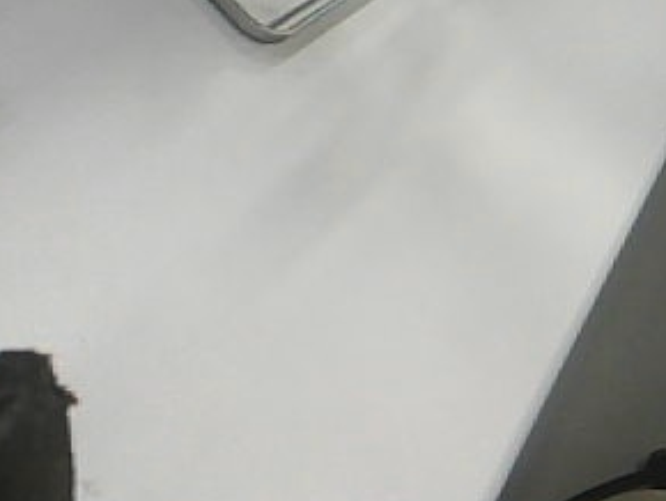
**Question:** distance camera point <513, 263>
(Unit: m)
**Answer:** 0.498

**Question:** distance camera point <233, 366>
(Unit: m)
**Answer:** 0.378

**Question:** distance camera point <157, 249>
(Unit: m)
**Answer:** 0.385

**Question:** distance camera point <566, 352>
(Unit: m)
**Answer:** 0.490

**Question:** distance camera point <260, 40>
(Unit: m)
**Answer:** 0.472

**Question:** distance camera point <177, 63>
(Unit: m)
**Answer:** 0.440

